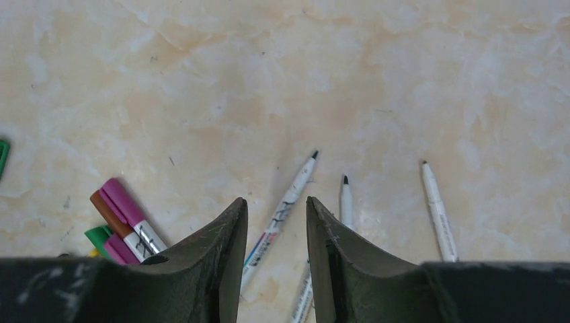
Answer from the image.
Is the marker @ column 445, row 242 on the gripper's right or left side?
right
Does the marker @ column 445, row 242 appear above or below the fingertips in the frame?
below
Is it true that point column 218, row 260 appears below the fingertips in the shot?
yes
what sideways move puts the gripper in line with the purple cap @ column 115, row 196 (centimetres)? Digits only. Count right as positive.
-12.3
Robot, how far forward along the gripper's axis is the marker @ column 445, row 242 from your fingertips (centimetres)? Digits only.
1.5
